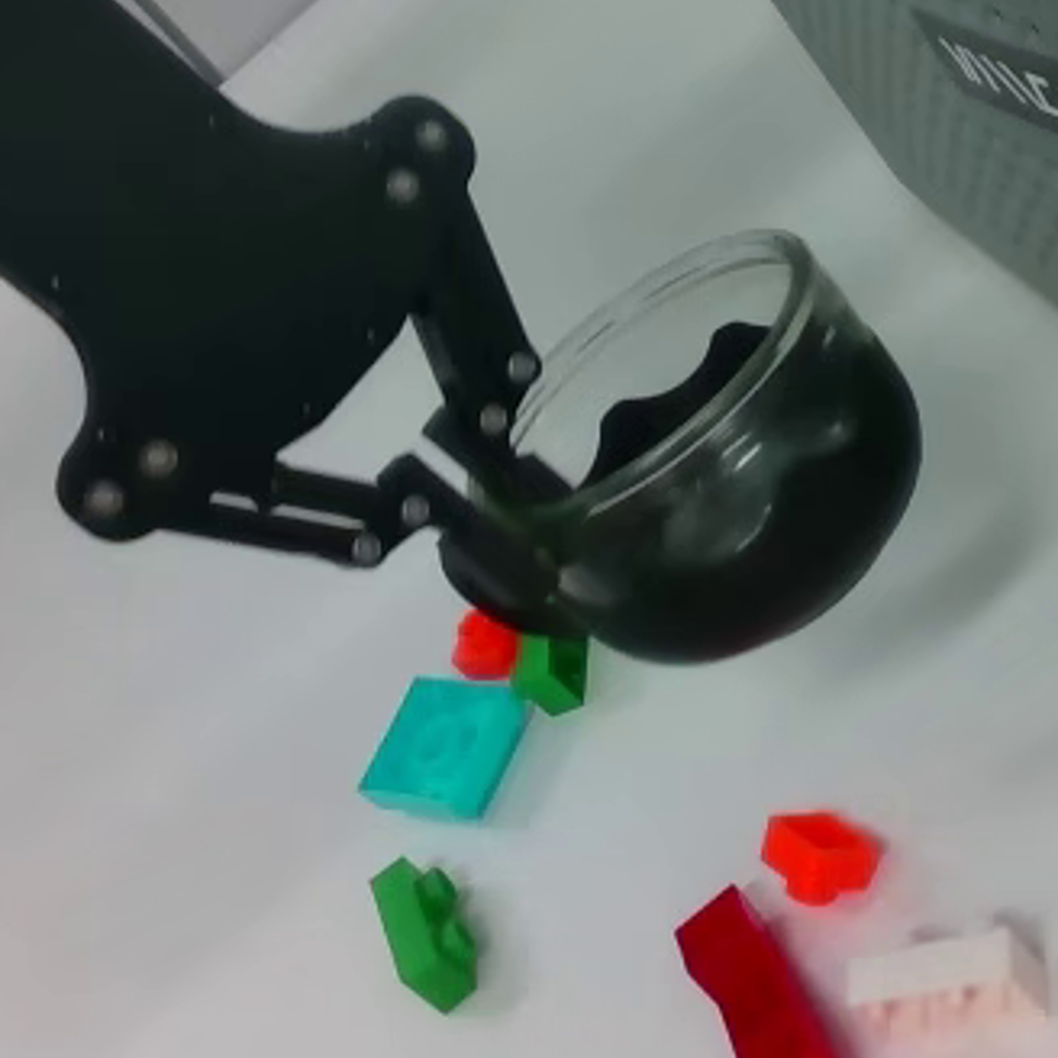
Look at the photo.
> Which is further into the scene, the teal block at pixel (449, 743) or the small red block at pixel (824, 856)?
The teal block.
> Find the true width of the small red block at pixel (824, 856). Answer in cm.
Something like 2.2 centimeters.
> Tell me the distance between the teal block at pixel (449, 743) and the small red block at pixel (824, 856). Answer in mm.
The distance is about 115 millimeters.
